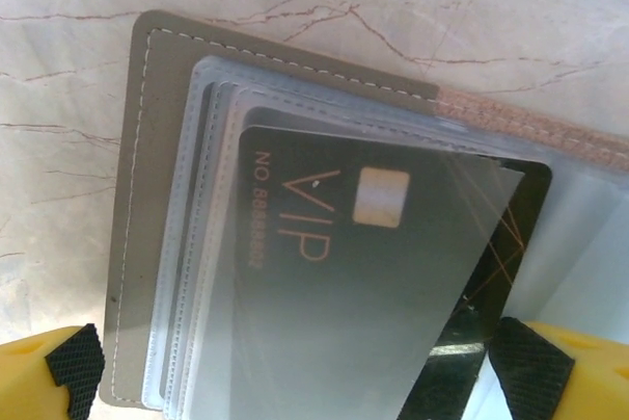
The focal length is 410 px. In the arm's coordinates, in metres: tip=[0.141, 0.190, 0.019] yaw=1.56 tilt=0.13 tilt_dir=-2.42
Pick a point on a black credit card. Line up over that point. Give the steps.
Black credit card: at (364, 236)
Where the gripper would land: (300, 327)
Error right in the picture ≈ 0.014 m
Error up in the picture ≈ 0.024 m
Picture right, in the arm's axes = (cos(yaw), sin(yaw)) = (cos(1.56), sin(1.56)) = (0.011, 1.000)
Picture up, in the arm's axes = (-sin(yaw), cos(yaw)) = (-1.000, 0.011)
Move = error right * picture right + error up * picture up = 0.014 * (0.011, 1.000) + 0.024 * (-1.000, 0.011) = (-0.024, 0.014) m
New position = tip + move = (0.141, 0.190) + (-0.024, 0.014) = (0.117, 0.204) m
Length of the move = sqrt((-0.024)^2 + 0.014^2) = 0.028 m
Lined up to begin with (within 0.02 m)? 0.028 >= 0.02, so no
